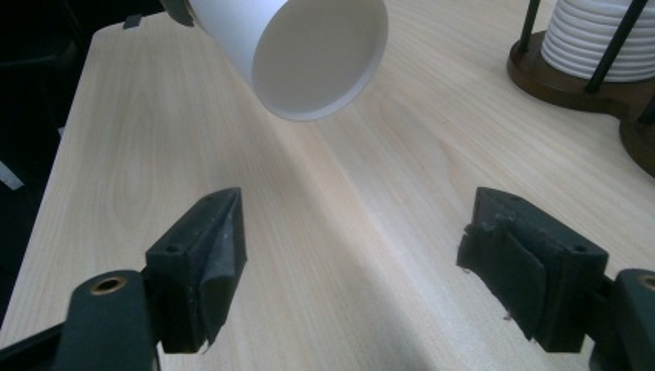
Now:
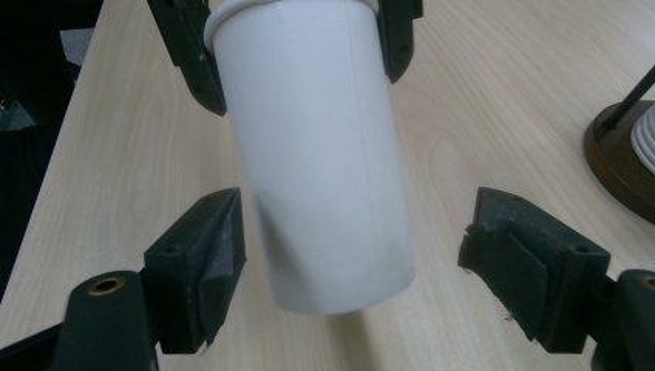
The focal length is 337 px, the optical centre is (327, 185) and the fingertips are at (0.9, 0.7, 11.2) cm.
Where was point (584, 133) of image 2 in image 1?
[507, 63]
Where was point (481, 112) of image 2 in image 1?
[417, 68]
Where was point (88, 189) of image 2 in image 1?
[86, 189]
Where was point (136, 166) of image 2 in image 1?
[127, 168]
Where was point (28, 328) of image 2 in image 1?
[33, 327]
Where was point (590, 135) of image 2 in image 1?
[510, 62]
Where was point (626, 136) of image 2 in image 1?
[538, 55]
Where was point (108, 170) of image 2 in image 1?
[102, 171]
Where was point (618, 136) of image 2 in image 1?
[532, 56]
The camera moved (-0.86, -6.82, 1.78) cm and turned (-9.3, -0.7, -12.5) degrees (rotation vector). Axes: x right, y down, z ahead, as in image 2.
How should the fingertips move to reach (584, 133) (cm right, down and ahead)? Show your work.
Same point in image 1: (507, 63)
Lens distortion: small
Without the rotation = (507, 63) rotated by (9.3, 0.7, 12.5) degrees = (555, 43)
Shift in y = 43 - 133 = -90 px
Pixels from centre = 43 - 185 = -142 px
Depth = (focal length · move down - pixels from centre · move ahead) / shift = (337 · (-6.82) - (-142) · 1.78) / (-90) = (-2298.34 - (-252.76)) / (-90) = -2045.58 / (-90) = 22.7 cm
Right of the camera ≈ 17.5 cm
Down from the camera ≈ -3.5 cm
From the fingertips = (right, down, depth) - fingertips = (17.5, -3.5, 22.7) - (0.9, 0.7, 11.2) = (16.6, -4.2, 11.5) cm
Would the fingertips close on that exact spot? no
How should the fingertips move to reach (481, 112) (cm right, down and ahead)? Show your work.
Same point in image 1: (417, 68)
Lens distortion: small
Without the rotation = (417, 68) rotated by (9.3, 0.7, 12.5) degrees = (459, 28)
Shift in y = 28 - 112 = -84 px
Pixels from centre = 28 - 185 = -157 px
Depth = (focal length · move down - pixels from centre · move ahead) / shift = (337 · (-6.82) - (-157) · 1.78) / (-84) = (-2298.34 - (-279.46)) / (-84) = -2018.88 / (-84) = 24.0 cm
Right of the camera = (x - centre x) · depth / focal length = (481 - 327) · 24.0 / 337 = 11.0 cm
Down from the camera = (y - centre y) · depth / focal length = (112 - 185) · 24.0 / 337 = -5.2 cm
From the fingertips = (right, down, depth) - fingertips = (11.0, -5.2, 24.0) - (0.9, 0.7, 11.2) = (10.1, -5.9, 12.8) cm
Would the fingertips close on that exact spot? no
